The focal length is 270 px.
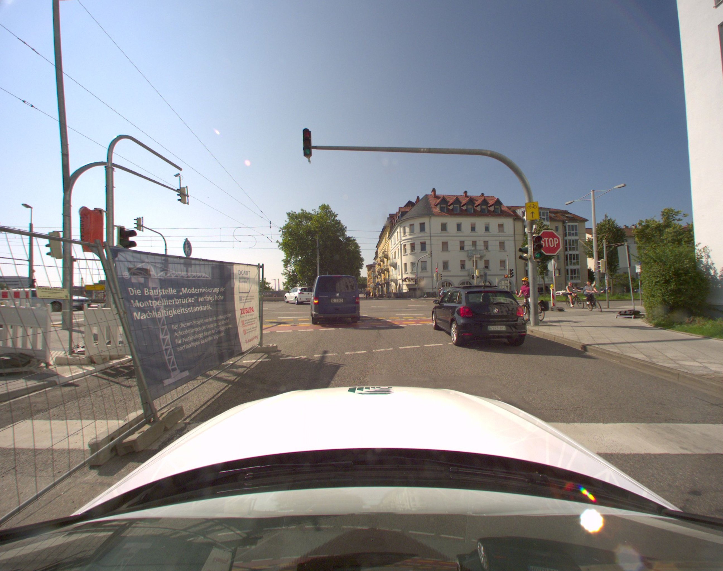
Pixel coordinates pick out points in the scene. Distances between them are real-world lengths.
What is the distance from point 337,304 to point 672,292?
417 inches

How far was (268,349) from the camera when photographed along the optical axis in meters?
6.16

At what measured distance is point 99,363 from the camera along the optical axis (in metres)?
5.14

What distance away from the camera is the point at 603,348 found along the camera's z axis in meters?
5.80

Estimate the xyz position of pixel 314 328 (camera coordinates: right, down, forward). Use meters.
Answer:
(-1.83, 1.53, 9.45)

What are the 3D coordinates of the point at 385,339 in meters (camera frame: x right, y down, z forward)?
(0.53, 1.52, 7.46)

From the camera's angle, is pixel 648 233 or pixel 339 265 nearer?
pixel 648 233

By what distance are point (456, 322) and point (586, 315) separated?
10.1 meters

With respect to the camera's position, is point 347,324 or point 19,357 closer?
point 19,357

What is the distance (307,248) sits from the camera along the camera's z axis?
43202 mm

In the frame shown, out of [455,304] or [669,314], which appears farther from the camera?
[669,314]

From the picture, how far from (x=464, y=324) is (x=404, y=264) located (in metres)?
44.9

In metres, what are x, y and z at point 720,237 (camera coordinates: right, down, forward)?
(10.37, -1.35, 7.93)

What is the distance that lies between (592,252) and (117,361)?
48.0m

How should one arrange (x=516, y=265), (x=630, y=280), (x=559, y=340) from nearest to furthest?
(x=559, y=340)
(x=630, y=280)
(x=516, y=265)

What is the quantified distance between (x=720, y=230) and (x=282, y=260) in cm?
4954

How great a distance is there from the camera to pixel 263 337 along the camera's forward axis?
6.33 m

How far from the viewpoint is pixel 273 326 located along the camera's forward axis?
996 centimetres

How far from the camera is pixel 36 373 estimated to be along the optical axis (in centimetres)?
450

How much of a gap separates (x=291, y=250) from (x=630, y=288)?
40418 mm

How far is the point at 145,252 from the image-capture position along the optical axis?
128 inches

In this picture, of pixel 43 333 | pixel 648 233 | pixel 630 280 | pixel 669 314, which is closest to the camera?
pixel 43 333

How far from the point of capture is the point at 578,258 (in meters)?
51.4
